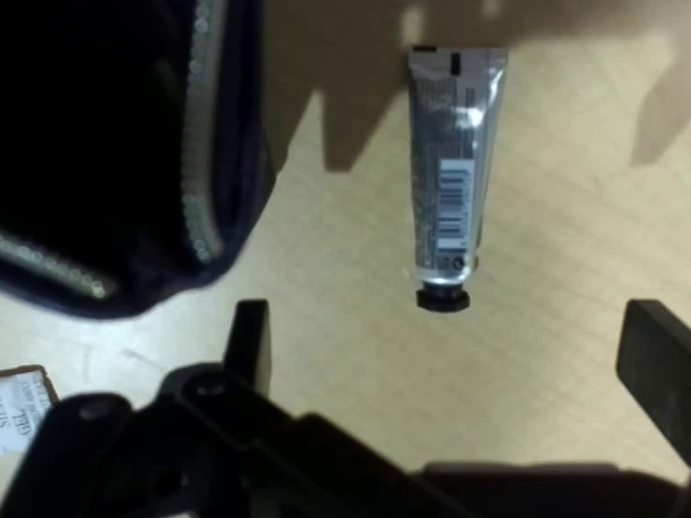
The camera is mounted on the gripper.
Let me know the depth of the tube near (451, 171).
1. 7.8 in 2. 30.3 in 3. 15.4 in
1
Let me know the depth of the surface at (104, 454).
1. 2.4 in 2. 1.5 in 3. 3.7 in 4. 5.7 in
3
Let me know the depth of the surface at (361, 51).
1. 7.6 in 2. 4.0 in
1
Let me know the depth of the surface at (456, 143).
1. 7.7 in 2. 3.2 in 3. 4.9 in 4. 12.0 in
1
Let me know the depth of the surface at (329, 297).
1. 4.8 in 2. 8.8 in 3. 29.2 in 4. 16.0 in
2
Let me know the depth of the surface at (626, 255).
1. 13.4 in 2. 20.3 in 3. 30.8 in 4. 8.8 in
4
